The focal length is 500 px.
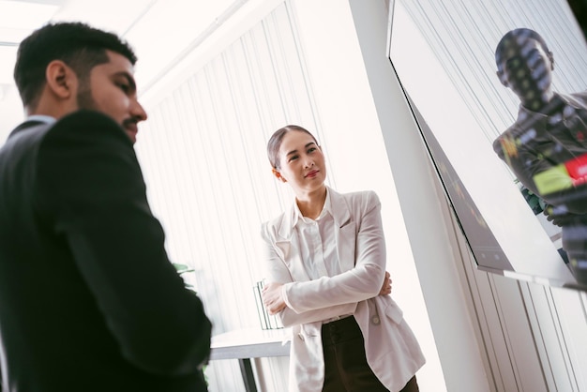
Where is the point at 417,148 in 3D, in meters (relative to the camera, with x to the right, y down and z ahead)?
(0.72, -0.27, 2.86)

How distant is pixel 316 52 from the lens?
304cm

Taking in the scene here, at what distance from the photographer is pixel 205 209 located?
14.7ft

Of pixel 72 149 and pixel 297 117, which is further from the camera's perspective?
pixel 297 117

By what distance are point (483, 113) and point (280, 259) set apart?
110 cm

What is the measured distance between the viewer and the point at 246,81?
398cm

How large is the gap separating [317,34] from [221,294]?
242cm

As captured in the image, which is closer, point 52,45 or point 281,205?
point 52,45

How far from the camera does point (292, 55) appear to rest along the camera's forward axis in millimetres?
3598

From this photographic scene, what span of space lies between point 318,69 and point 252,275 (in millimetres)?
1785

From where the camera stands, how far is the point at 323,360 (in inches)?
66.1

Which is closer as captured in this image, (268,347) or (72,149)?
(72,149)

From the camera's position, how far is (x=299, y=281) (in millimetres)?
1850

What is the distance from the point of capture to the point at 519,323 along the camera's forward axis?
2.64 meters

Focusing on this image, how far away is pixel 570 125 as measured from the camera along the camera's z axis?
2.27 ft

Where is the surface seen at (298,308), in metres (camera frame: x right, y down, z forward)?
(0.02, 0.39, 1.71)

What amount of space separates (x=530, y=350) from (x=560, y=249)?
2.04 meters

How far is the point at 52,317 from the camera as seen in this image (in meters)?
0.69

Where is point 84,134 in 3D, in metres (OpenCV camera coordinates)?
(-0.29, -0.08, 0.68)

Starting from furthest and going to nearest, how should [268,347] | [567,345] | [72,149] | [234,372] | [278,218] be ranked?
[234,372], [268,347], [567,345], [278,218], [72,149]

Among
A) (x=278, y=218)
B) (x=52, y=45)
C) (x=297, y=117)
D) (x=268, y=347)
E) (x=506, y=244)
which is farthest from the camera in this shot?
(x=297, y=117)

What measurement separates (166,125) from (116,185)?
4399 millimetres

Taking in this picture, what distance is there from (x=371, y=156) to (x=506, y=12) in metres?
2.00
